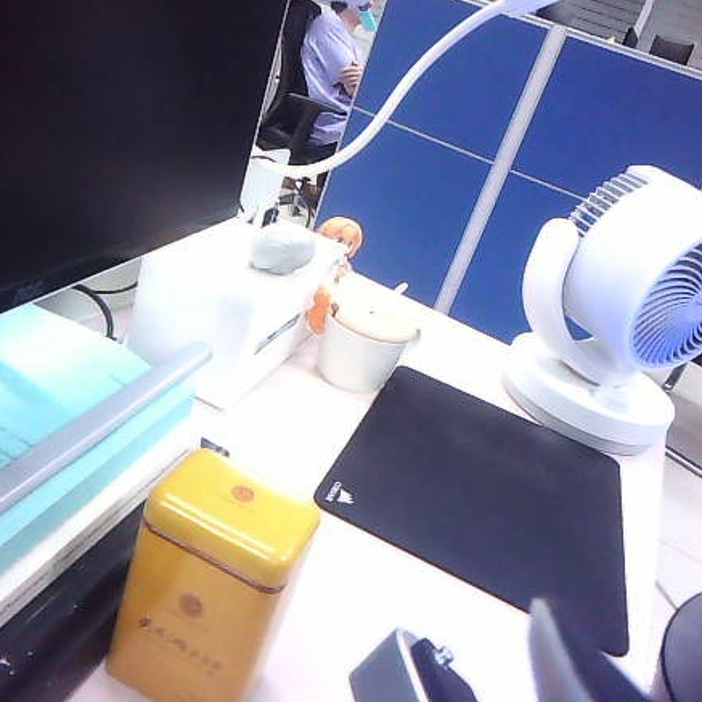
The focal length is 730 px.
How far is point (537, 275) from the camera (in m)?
0.85
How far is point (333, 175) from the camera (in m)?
2.85
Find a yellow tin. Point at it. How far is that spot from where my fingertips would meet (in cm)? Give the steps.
Where the fingertips would meet: pixel (247, 610), depth ≈ 9.5 cm
Yellow tin: pixel (212, 582), depth ≈ 37.4 cm
Ahead = object depth - fingertip depth = 37.4 - 9.5 = 27.9 cm
Right of the fingertips ≈ -4.5 cm
Down from the fingertips ≈ 9.7 cm
Distance = √(ahead² + right² + down²) = √(27.9² + (-4.5)² + 9.7²) = 29.9 cm
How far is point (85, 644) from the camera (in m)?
0.41
